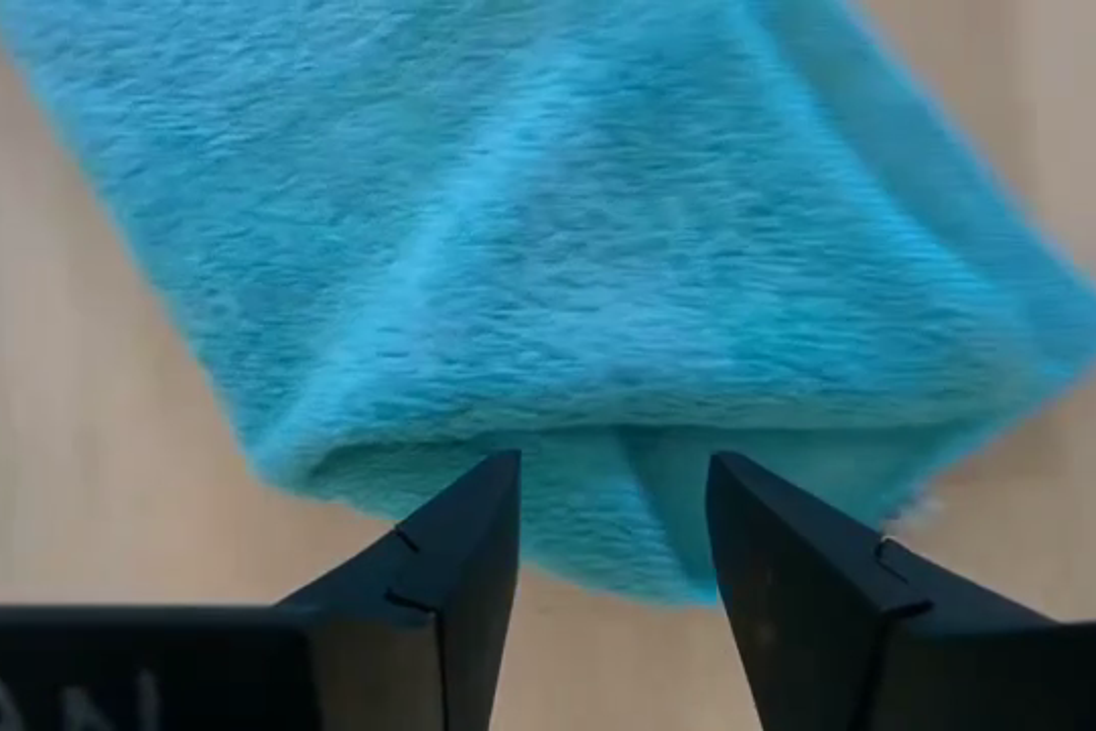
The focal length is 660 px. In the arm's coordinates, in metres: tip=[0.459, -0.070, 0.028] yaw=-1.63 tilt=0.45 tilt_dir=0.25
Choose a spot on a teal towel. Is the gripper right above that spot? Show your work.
Teal towel: at (605, 234)
Spot straight below the gripper: (627, 477)
Gap right in the image ≈ -0.004 m
Gap up in the image ≈ 0.047 m
Image right, in the arm's axes = (cos(yaw), sin(yaw)) = (cos(-1.63), sin(-1.63)) = (-0.059, -0.998)
Image up, in the arm's axes = (-sin(yaw), cos(yaw)) = (0.998, -0.059)
Move = gap right × image right + gap up × image up = -0.004 × (-0.059, -0.998) + 0.047 × (0.998, -0.059) = (0.047, 0.001) m
Goal = tip + move = (0.459, -0.070) + (0.047, 0.001) = (0.506, -0.069) m
Distance to move = √(0.047² + 0.001²) = 0.047 m
Lined up (within 0.02 m)? 0.047 ≥ 0.02, so no
